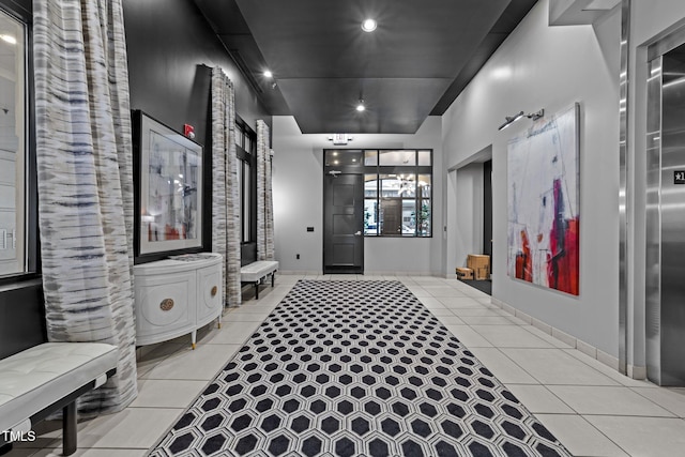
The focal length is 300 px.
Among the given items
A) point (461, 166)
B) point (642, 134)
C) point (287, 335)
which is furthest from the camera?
point (461, 166)

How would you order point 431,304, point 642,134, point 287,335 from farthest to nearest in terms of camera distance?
point 431,304
point 287,335
point 642,134

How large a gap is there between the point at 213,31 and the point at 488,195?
6013 mm

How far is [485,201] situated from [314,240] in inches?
161

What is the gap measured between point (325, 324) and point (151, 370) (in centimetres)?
175

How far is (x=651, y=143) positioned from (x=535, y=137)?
1.30 meters

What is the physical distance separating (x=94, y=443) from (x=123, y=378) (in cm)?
39

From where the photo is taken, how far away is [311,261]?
7270 millimetres

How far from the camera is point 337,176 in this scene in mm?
7258

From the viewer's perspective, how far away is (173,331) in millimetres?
2521

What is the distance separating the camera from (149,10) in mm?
2719

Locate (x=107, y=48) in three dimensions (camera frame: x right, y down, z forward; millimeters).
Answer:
(-1637, -1253, 2059)

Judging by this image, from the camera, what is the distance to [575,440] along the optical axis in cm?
162

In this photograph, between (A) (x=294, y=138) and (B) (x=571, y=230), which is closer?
(B) (x=571, y=230)

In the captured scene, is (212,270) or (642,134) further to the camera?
(212,270)

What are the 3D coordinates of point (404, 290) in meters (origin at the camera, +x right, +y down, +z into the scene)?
(1.13, 1.14, 5.45)

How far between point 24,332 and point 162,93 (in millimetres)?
2307

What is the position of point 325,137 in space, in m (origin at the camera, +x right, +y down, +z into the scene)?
(-0.40, -2.22, 7.20)

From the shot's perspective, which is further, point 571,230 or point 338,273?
point 338,273

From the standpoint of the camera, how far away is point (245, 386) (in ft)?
7.07

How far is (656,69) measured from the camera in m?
2.16

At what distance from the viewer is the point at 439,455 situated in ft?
4.95

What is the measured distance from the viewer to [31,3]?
1.80 metres
